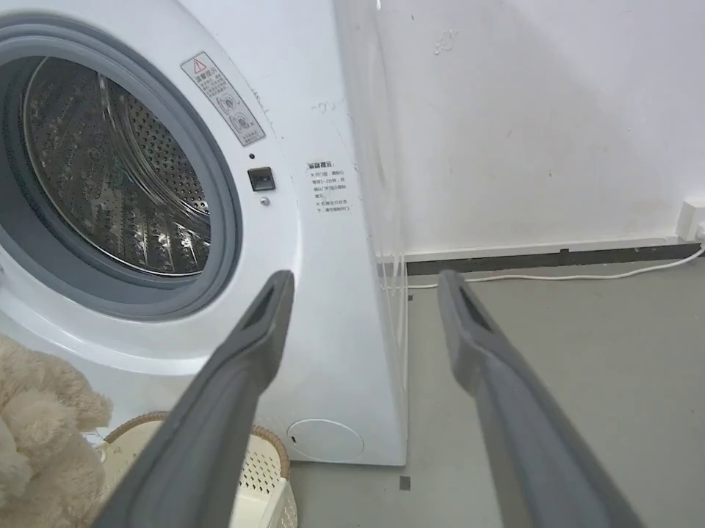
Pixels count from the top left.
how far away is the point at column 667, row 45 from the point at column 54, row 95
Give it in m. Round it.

They're about 0.99 m apart.

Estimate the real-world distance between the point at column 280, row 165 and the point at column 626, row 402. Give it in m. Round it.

It's about 0.67 m.

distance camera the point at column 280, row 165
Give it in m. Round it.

Estimated at 0.33 m.

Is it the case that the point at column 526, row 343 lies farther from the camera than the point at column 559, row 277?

No

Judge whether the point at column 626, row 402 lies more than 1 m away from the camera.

No

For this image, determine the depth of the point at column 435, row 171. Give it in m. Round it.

Looks like 0.82 m.

